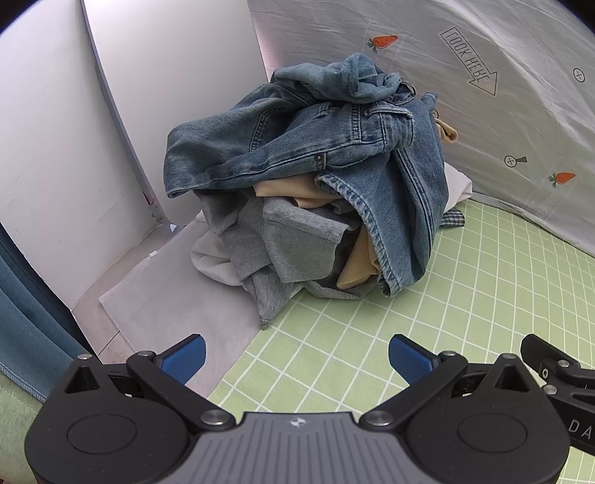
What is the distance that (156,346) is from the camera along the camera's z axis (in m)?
0.386

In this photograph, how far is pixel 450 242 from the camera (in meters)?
0.477

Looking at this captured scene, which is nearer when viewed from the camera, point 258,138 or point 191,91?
point 258,138

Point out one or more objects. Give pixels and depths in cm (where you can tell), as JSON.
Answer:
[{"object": "grey garment", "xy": [294, 238], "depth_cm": 34.0}, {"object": "white panel", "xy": [149, 112], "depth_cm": 39.7}, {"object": "green checked sheet", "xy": [465, 298], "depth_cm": 39.5}, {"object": "blue curtain", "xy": [22, 317]}]

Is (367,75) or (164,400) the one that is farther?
(367,75)

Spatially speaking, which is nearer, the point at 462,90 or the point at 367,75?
the point at 367,75

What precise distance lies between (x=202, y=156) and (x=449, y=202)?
1.415ft

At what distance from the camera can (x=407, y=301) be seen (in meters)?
0.405

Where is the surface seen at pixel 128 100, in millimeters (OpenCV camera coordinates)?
(-288, -294, 352)

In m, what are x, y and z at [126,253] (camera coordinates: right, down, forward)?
(-0.370, -0.037, 0.531)

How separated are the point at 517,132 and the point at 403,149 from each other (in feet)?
1.043

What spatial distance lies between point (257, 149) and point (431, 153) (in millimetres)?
229

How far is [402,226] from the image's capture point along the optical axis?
35.0 cm

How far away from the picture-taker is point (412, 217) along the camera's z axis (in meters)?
0.346

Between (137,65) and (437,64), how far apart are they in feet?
1.844

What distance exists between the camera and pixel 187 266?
1.574 feet

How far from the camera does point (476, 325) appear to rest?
1.185 ft

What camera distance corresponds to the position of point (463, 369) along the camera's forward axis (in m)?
0.078
